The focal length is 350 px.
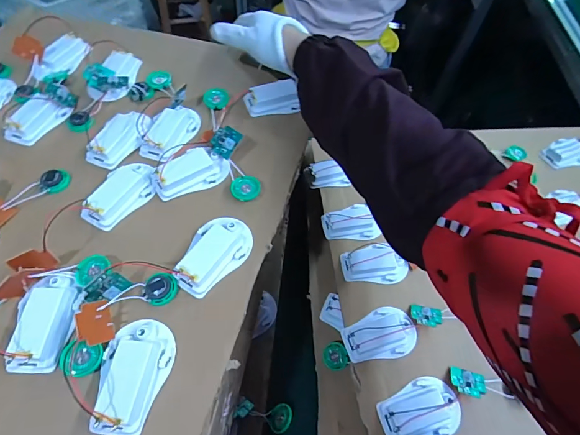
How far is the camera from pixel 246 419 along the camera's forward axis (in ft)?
1.152

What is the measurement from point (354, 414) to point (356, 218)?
0.217m

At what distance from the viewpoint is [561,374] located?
0.174 metres

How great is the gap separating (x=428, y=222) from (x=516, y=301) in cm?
7.5

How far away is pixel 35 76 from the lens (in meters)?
0.427

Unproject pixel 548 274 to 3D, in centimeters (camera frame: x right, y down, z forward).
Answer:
(13.9, 3.1, 18.8)

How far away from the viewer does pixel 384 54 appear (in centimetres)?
97.2

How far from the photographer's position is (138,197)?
1.135 feet

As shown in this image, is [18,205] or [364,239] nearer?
[18,205]

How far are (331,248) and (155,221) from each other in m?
0.213

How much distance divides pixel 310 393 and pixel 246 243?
0.190 meters

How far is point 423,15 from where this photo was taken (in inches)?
62.52

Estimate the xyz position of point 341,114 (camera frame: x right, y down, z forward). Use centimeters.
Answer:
(4.6, -9.2, 31.1)

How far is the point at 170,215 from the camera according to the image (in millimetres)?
351

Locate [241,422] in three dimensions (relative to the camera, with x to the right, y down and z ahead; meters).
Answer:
(-0.048, 0.206, 0.349)

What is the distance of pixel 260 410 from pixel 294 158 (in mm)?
270

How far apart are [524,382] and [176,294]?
0.834ft

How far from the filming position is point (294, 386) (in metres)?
0.395

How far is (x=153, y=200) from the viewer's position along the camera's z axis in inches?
13.87

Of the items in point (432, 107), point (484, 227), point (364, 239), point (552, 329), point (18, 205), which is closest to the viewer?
point (552, 329)

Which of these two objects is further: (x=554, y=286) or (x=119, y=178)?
(x=119, y=178)

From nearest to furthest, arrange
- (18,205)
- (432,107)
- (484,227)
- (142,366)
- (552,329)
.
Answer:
(552,329) → (484,227) → (142,366) → (18,205) → (432,107)
